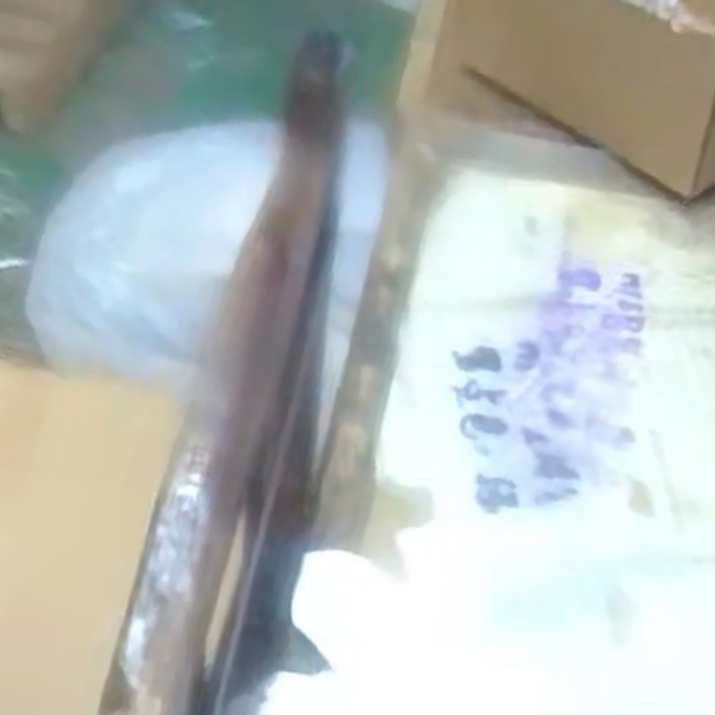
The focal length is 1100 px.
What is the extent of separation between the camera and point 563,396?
0.502 meters

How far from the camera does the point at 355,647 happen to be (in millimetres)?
415

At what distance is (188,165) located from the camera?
148.2 centimetres

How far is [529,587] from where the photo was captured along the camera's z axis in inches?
17.23

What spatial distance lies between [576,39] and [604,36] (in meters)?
0.017

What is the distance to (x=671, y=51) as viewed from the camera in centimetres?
54.4

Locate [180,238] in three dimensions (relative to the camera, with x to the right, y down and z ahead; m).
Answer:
(-0.233, -0.156, 1.426)

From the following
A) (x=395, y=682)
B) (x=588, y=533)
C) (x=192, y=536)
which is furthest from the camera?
(x=588, y=533)

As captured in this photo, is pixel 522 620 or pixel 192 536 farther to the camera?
pixel 522 620

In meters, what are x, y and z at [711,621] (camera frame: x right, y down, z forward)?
(0.135, 0.101, 0.431)

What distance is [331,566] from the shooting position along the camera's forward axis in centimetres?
43.3

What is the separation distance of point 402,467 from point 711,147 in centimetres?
24.3

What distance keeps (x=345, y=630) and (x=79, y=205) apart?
43.10 inches

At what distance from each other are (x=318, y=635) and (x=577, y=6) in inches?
13.96

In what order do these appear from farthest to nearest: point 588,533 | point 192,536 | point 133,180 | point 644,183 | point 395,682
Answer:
1. point 133,180
2. point 644,183
3. point 588,533
4. point 395,682
5. point 192,536

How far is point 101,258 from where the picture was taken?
1356mm

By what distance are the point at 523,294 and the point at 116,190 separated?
1010 mm

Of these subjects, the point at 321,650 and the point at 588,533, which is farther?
the point at 588,533

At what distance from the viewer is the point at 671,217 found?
588mm

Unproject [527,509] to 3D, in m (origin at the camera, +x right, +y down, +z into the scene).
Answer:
(0.070, 0.063, 0.461)

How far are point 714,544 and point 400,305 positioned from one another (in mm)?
177

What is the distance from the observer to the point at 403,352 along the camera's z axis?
1.666 ft
